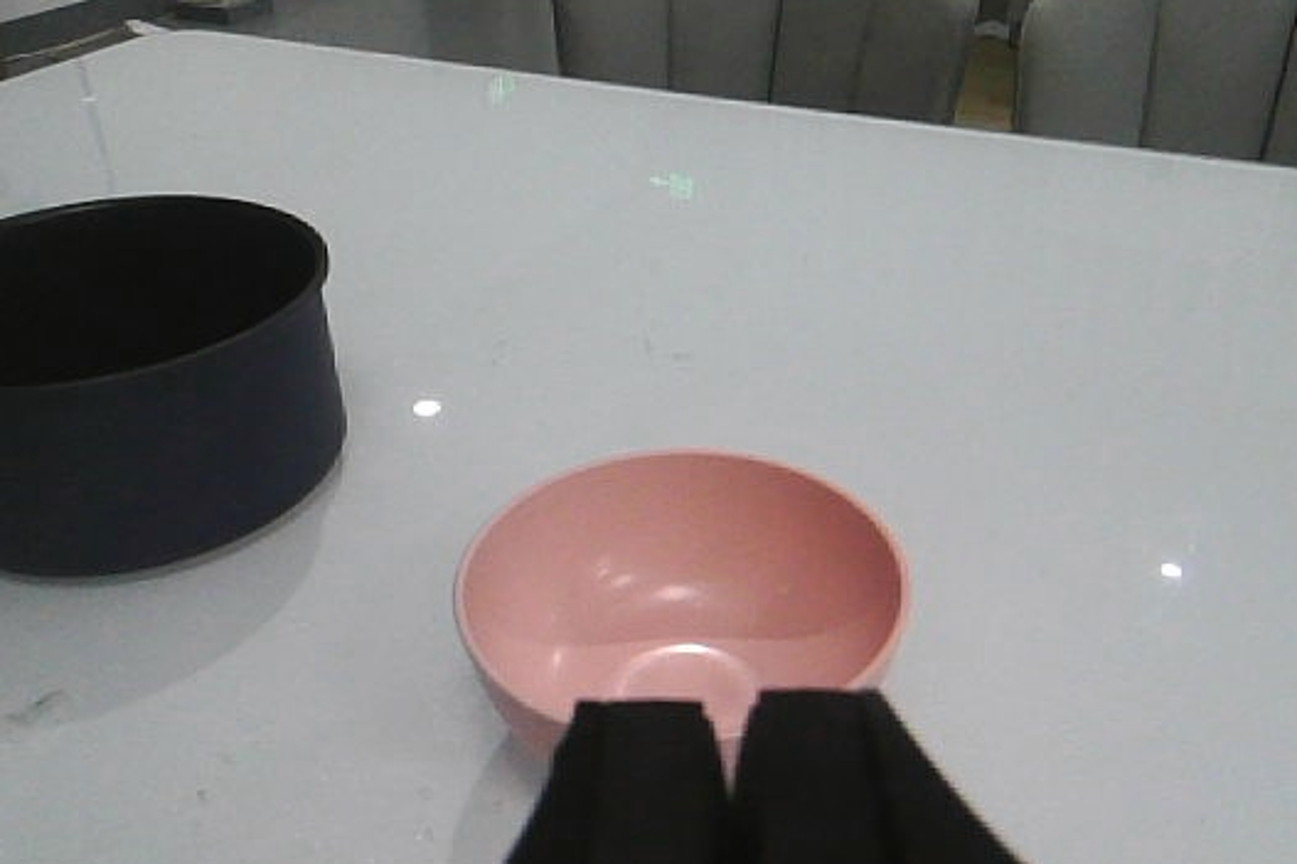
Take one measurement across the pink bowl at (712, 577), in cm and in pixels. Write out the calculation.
True size ≈ 13.3 cm
Edge pixels: (456, 607), (906, 594)
Apparent size = √((906 − 456)² + (607 − 594)²) = 450 px
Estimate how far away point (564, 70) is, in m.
1.395
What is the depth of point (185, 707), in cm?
39.6
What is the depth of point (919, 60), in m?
1.238
